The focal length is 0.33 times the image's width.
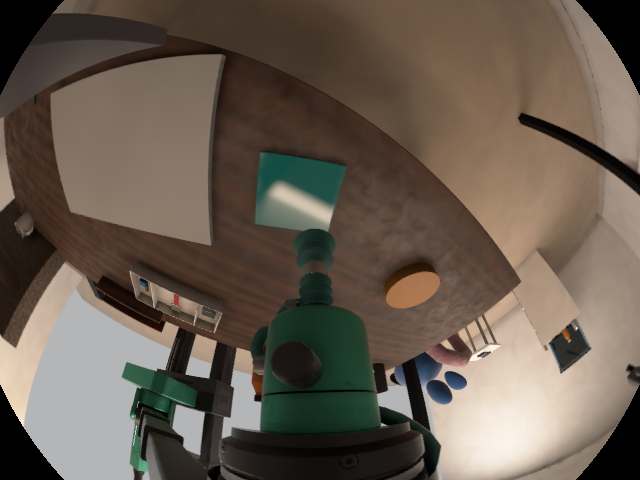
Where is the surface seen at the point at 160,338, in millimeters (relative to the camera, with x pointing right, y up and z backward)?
(-2587, -1598, -2482)

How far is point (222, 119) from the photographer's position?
211 millimetres

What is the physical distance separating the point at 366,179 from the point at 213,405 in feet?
3.320

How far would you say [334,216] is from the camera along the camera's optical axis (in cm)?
30.7

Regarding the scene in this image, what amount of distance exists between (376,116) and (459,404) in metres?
4.468

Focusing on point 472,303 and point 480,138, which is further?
point 480,138

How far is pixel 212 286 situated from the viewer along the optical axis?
40.2 centimetres

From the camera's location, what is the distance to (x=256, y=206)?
0.926 ft

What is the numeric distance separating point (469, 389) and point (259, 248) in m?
4.331

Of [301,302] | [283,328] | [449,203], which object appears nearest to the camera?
[283,328]

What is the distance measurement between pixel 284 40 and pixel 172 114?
0.841 meters

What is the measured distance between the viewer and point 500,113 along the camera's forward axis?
2.528ft

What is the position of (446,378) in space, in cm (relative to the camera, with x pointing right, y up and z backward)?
(96.2, -105.4, -116.3)

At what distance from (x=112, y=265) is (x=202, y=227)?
38.1 centimetres

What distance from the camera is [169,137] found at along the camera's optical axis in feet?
0.662

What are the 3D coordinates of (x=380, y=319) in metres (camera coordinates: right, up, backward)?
(0.156, -0.205, -0.504)

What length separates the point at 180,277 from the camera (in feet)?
1.262

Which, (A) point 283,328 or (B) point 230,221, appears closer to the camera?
(A) point 283,328

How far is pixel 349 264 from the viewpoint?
371 millimetres

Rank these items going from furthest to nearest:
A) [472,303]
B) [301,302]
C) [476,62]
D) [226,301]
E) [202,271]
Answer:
[476,62], [472,303], [226,301], [202,271], [301,302]

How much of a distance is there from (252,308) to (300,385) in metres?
0.450

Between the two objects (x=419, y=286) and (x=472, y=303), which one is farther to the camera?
(x=472, y=303)

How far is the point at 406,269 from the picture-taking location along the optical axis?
1.225ft
